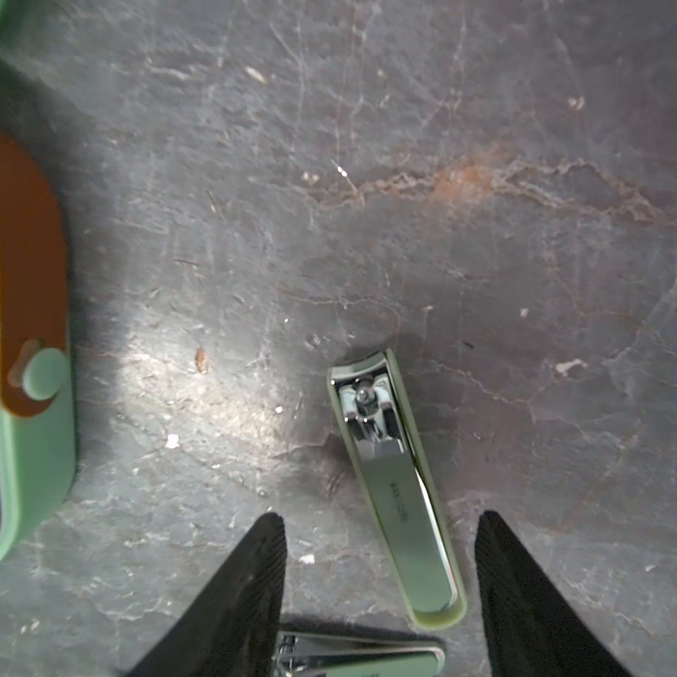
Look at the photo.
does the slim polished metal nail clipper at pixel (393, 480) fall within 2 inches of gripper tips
yes
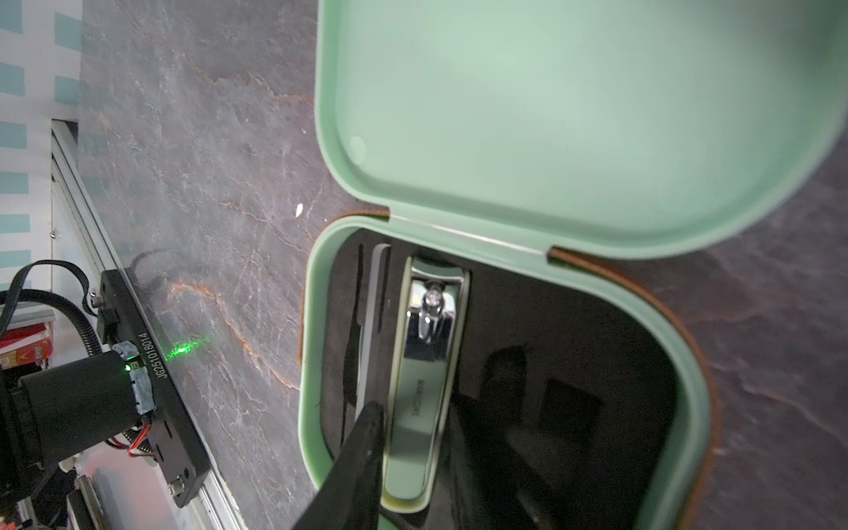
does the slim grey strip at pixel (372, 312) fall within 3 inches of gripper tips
yes
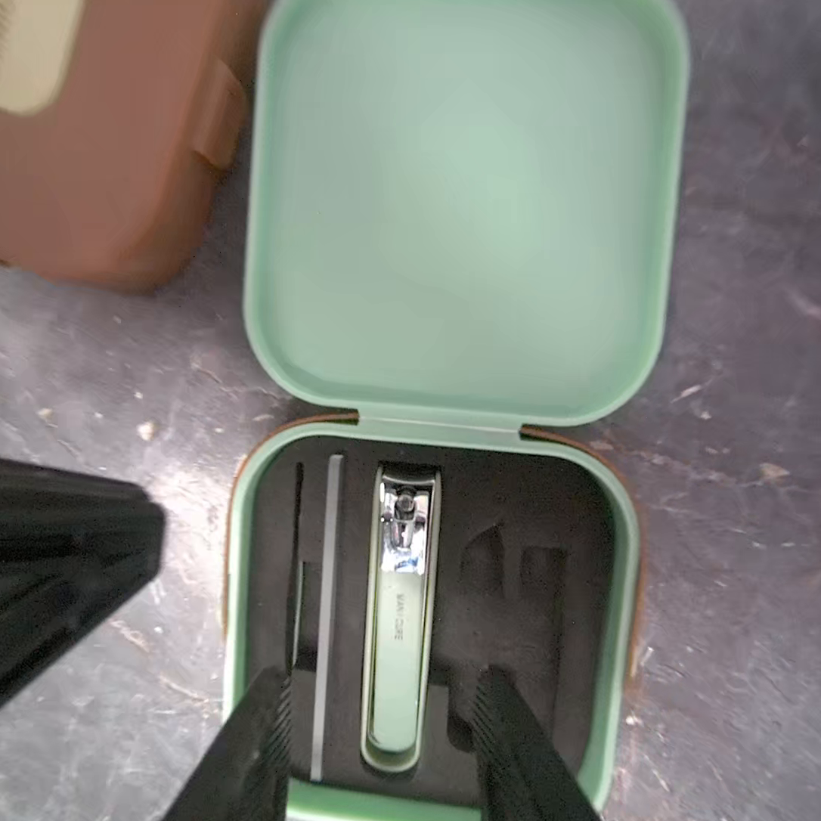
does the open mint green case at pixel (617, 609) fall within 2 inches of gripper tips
no
